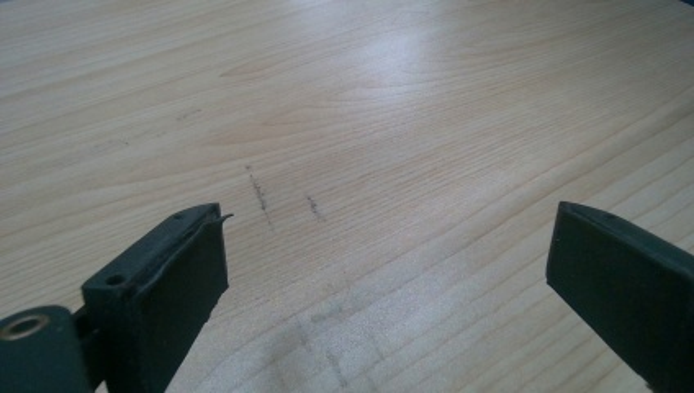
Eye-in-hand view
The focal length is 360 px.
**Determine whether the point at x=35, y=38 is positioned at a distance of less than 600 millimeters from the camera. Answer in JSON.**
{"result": true}

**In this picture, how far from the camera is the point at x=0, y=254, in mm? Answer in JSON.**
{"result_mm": 156}

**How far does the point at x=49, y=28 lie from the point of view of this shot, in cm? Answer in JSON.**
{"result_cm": 26.0}

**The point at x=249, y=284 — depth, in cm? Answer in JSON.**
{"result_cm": 14.6}

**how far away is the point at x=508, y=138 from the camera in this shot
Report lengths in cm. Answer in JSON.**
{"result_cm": 18.9}

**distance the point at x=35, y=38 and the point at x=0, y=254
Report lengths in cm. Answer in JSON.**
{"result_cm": 18.3}

